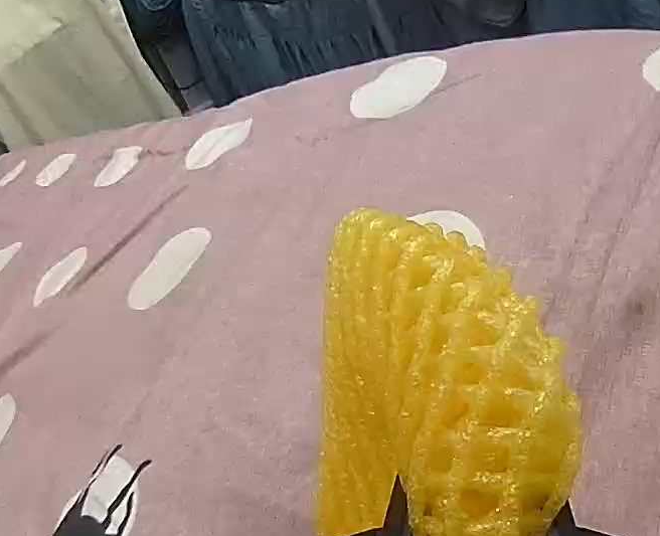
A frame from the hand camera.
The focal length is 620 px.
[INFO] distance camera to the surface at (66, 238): 601 mm
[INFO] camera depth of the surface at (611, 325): 206 mm
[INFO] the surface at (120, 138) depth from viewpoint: 768 mm
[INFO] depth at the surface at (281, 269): 322 mm
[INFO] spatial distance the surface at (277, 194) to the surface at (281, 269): 81 mm
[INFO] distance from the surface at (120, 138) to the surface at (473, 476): 769 mm
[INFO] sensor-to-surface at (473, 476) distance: 91 mm
